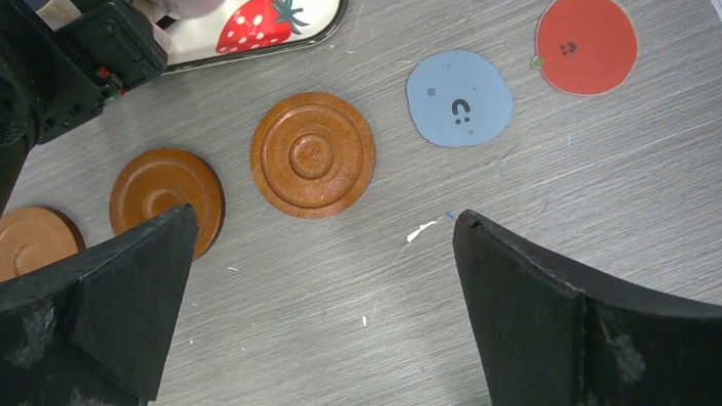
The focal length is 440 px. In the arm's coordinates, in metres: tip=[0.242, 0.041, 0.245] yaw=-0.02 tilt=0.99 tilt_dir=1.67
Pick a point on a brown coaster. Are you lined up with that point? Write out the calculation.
Brown coaster: at (313, 149)
Where the gripper would land if lowered vertically: (374, 215)
Gap right in the picture ≈ -0.051 m
Gap up in the picture ≈ 0.057 m
Picture right, in the arm's axes = (cos(yaw), sin(yaw)) = (cos(-0.02), sin(-0.02)) = (1.000, -0.020)
Picture up, in the arm's axes = (-sin(yaw), cos(yaw)) = (0.020, 1.000)
Move = gap right × picture right + gap up × picture up = -0.051 × (1.000, -0.020) + 0.057 × (0.020, 1.000) = (-0.050, 0.058) m
Goal = tip + move = (0.242, 0.041) + (-0.050, 0.058) = (0.192, 0.099) m
Length of the move = √((-0.050)² + 0.058²) = 0.077 m
Lined up (within 0.02 m)? 0.077 ≥ 0.02, so no
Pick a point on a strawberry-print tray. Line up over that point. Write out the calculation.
Strawberry-print tray: at (280, 16)
Where the gripper would land if lowered vertically: (374, 215)
Gap right in the picture ≈ -0.082 m
Gap up in the picture ≈ 0.179 m
Picture right, in the arm's axes = (cos(yaw), sin(yaw)) = (cos(-0.02), sin(-0.02)) = (1.000, -0.020)
Picture up, in the arm's axes = (-sin(yaw), cos(yaw)) = (0.020, 1.000)
Move = gap right × picture right + gap up × picture up = -0.082 × (1.000, -0.020) + 0.179 × (0.020, 1.000) = (-0.078, 0.181) m
Goal = tip + move = (0.242, 0.041) + (-0.078, 0.181) = (0.164, 0.222) m
Length of the move = √((-0.078)² + 0.181²) = 0.197 m
Lined up already (within 0.02 m)? 0.197 ≥ 0.02, so no
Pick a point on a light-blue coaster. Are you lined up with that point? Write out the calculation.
Light-blue coaster: at (461, 99)
Where the gripper would land if lowered vertically: (374, 215)
Gap right in the picture ≈ 0.075 m
Gap up in the picture ≈ 0.097 m
Picture right, in the arm's axes = (cos(yaw), sin(yaw)) = (cos(-0.02), sin(-0.02)) = (1.000, -0.020)
Picture up, in the arm's axes = (-sin(yaw), cos(yaw)) = (0.020, 1.000)
Move = gap right × picture right + gap up × picture up = 0.075 × (1.000, -0.020) + 0.097 × (0.020, 1.000) = (0.077, 0.096) m
Goal = tip + move = (0.242, 0.041) + (0.077, 0.096) = (0.319, 0.137) m
Length of the move = √(0.077² + 0.096²) = 0.123 m
Lined up (within 0.02 m)? 0.123 ≥ 0.02, so no
